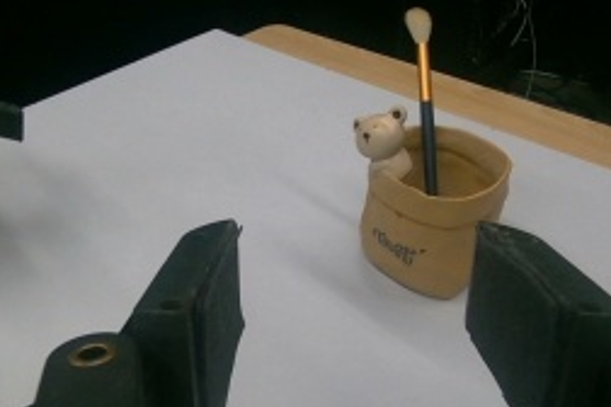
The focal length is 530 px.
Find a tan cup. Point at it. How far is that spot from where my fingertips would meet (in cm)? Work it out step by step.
Where the fingertips would meet: at (351, 272), depth ≈ 11.2 cm
Tan cup: at (418, 224), depth ≈ 28.5 cm
Ahead = object depth − fingertip depth = 28.5 − 11.2 = 17.3 cm
Right of the fingertips ≈ 5.0 cm
Down from the fingertips ≈ -1.6 cm
Straight-line distance = √(ahead² + right² + down²) = √(17.3² + 5.0² + (-1.6)²) = 18.1 cm
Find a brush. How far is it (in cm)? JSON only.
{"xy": [418, 20], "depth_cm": 30.9}
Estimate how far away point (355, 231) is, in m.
0.37
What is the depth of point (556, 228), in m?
0.36
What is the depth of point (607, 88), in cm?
166.4
